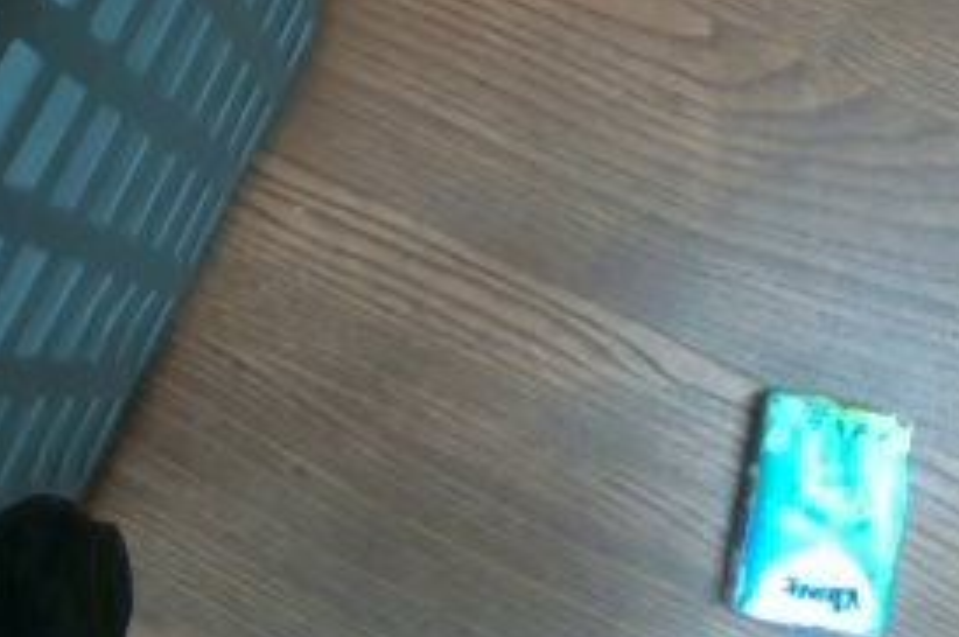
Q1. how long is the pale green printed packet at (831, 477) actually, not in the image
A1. 74 mm

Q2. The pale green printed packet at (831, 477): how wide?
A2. 52 mm

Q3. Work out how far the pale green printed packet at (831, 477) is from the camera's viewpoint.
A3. 387 mm

